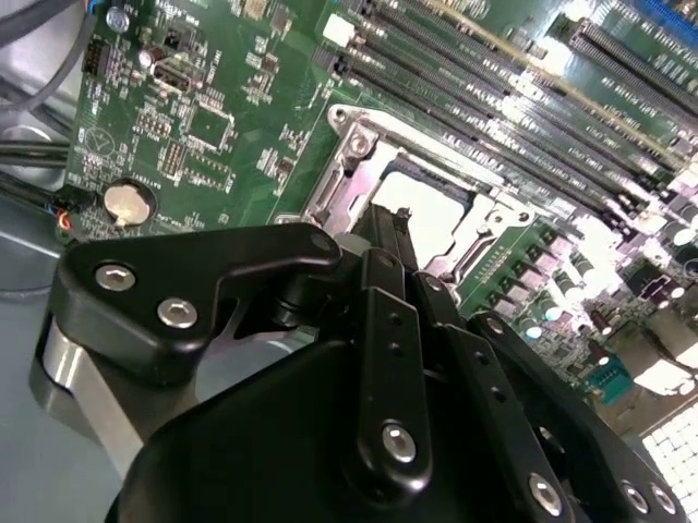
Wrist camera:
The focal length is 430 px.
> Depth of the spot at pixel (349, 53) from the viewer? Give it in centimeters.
About 15.4 cm
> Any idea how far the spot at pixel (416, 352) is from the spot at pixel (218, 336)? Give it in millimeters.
About 42 mm
